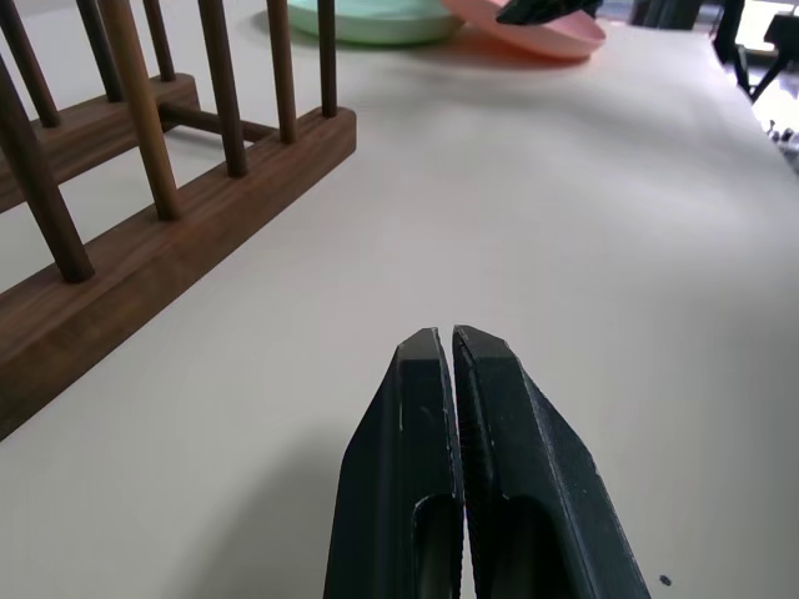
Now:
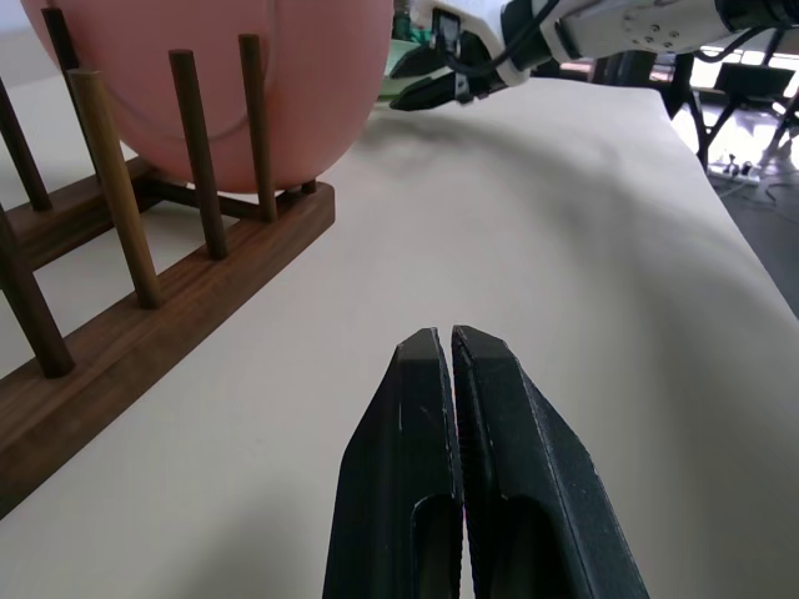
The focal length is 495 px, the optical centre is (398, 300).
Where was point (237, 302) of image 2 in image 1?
[258, 222]
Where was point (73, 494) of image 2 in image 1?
[96, 396]
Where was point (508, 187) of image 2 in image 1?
[538, 121]
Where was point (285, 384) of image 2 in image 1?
[308, 301]
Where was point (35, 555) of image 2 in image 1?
[62, 449]
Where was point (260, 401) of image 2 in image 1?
[282, 315]
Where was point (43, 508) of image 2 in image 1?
[67, 407]
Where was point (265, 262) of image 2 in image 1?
[286, 184]
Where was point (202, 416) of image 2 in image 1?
[224, 327]
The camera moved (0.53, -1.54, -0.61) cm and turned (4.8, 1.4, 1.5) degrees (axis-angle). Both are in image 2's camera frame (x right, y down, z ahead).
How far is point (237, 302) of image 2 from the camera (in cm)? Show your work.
Match in image 1: (258, 222)
Lens distortion: small
Corrected for the turn = (258, 222) rotated by (-4.8, -1.4, -1.5) degrees = (245, 267)
Parallax in y = 267 - 302 = -35 px
Pixels from centre = 267 - 300 = -33 px
Depth = (focal length × move down - pixels from centre × move ahead) / parallax = (495 × (-1.54) - (-33) × (-0.61)) / (-35) = (-762.3 - 20.13) / (-35) = -782.43 / (-35) = 22.4 cm
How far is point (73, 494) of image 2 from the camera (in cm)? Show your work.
Match in image 1: (96, 396)
Lens distortion: small
Corrected for the turn = (96, 396) rotated by (-4.8, -1.4, -1.5) degrees = (76, 450)
Parallax in y = 450 - 494 = -44 px
Pixels from centre = 450 - 300 = 150 px
Depth = (focal length × move down - pixels from centre × move ahead) / parallax = (495 × (-1.54) - 150 × (-0.61)) / (-44) = (-762.3 - (-91.5)) / (-44) = -670.8 / (-44) = 15.2 cm
